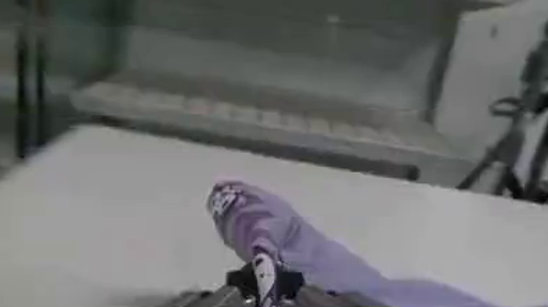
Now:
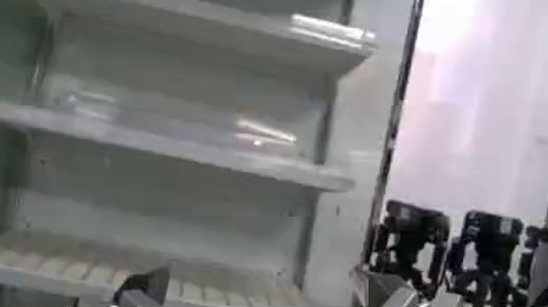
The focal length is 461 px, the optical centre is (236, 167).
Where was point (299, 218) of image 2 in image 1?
[435, 45]
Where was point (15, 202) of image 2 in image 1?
[126, 37]
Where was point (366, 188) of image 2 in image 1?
out of view
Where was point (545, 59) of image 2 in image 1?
out of view
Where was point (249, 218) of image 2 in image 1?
[375, 48]
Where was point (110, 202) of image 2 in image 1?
[222, 34]
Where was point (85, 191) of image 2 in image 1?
[195, 23]
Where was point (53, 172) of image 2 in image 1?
[160, 4]
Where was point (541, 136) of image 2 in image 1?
out of view
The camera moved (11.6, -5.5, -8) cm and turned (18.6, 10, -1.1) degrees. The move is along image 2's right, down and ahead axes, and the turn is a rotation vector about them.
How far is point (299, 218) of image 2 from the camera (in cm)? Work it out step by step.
In image 1: (435, 45)
Lens distortion: small
Without the rotation = (435, 45) rotated by (-18.6, -10, 1.1) degrees = (341, 203)
Shift in x = 341 − 299 = 42 px
Pixels from centre = 341 − 236 = 105 px
Depth = (focal length × move right − pixels from centre × move ahead) ÷ shift = (461 × 11.6 − 105 × (-8)) ÷ 42 = (5347.6 − (-840)) ÷ 42 = 6187.6 ÷ 42 = 147.3 cm
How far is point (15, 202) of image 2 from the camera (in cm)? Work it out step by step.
In image 1: (126, 37)
Lens distortion: small
Without the rotation = (126, 37) rotated by (-18.6, -10, 1.1) degrees = (43, 184)
Shift in x = 43 − 15 = 28 px
Pixels from centre = 43 − 236 = -193 px
Depth = (focal length × move right − pixels from centre × move ahead) ÷ shift = (461 × 11.6 − (-193) × (-8)) ÷ 28 = (5347.6 − 1544) ÷ 28 = 3803.6 ÷ 28 = 135.8 cm
